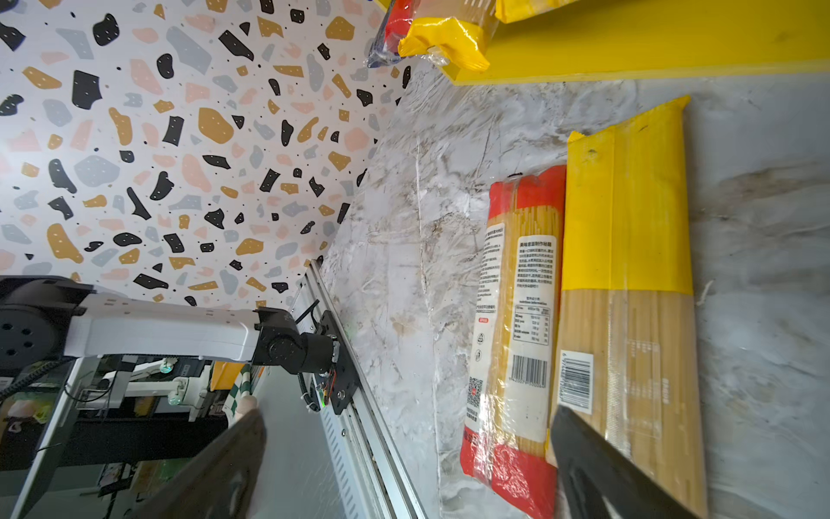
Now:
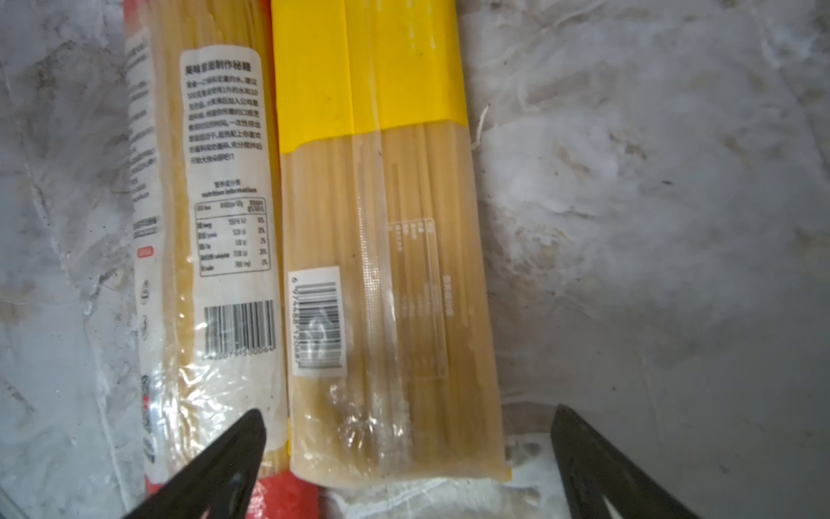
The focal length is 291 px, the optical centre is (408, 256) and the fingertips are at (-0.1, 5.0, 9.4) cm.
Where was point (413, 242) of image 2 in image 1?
[642, 354]
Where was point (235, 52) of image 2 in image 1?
[545, 238]
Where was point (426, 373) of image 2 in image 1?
[644, 431]
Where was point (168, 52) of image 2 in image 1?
[513, 236]
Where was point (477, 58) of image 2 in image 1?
[705, 249]
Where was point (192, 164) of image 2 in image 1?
[517, 287]
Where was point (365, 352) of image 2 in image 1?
[604, 405]
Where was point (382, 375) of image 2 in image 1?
[614, 422]
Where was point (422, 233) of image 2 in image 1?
[650, 350]
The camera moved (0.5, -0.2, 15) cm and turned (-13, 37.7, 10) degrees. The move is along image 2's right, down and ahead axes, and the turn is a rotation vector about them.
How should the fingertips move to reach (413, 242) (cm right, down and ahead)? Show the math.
In image 1: (642, 354)
Lens distortion: small, but non-square pixels can throw off triangulation
Depth ≈ 10.6 cm
Right of the camera = (x − centre x) × depth / focal length = (413 − 408) × 10.6 / 291 = 0.2 cm
Down from the camera = (y − centre y) × depth / focal length = (242 − 256) × 10.6 / 291 = -0.5 cm
Offset = (right, down, depth) − fingertips = (0.2, -0.5, 10.6) − (-0.1, 5.0, 9.4) = (0.3, -5.5, 1.2) cm
If I closed now, would that point be between the fingertips? no
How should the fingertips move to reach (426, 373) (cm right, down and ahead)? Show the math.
In image 1: (644, 431)
Lens distortion: small, but non-square pixels can throw off triangulation
Depth ≈ 10.4 cm
Right of the camera ≈ 0.6 cm
Down from the camera ≈ 3.9 cm
Offset = (right, down, depth) − fingertips = (0.6, 3.9, 10.4) − (-0.1, 5.0, 9.4) = (0.7, -1.1, 1.0) cm
If I closed now, would that point be between the fingertips? maybe
